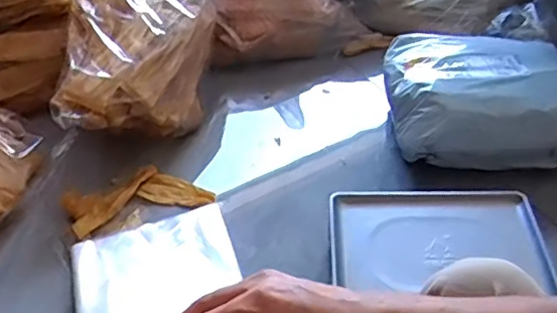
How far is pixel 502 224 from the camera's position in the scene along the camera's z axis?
0.955m

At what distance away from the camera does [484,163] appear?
3.739 feet

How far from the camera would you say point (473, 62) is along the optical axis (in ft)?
3.838

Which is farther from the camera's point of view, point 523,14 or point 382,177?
point 523,14

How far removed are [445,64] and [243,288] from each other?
2.974 ft

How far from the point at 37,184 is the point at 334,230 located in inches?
23.61

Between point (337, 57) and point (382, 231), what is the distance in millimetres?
633

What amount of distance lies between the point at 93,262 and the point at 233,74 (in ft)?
2.076

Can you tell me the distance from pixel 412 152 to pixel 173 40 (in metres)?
0.536

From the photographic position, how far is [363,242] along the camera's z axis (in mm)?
934

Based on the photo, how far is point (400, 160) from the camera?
122.0cm

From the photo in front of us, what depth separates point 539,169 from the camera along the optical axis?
44.95 inches

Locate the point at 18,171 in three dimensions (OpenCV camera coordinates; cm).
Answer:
(-50.4, 2.9, 118.4)

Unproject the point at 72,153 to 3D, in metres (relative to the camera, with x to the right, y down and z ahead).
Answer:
(-0.485, -0.007, 1.430)

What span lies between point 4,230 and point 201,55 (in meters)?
0.547

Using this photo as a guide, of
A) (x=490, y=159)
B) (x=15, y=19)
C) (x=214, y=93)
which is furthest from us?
(x=214, y=93)

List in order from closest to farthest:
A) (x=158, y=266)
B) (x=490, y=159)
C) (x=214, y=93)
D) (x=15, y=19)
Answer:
(x=158, y=266) → (x=490, y=159) → (x=15, y=19) → (x=214, y=93)

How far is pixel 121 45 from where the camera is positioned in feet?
3.931

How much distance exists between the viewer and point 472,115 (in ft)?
3.577

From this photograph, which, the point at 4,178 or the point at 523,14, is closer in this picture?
the point at 4,178

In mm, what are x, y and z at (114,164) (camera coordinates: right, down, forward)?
(-391, 19, 1446)

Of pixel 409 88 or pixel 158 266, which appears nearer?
pixel 158 266

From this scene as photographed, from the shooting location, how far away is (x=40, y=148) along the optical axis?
1265mm
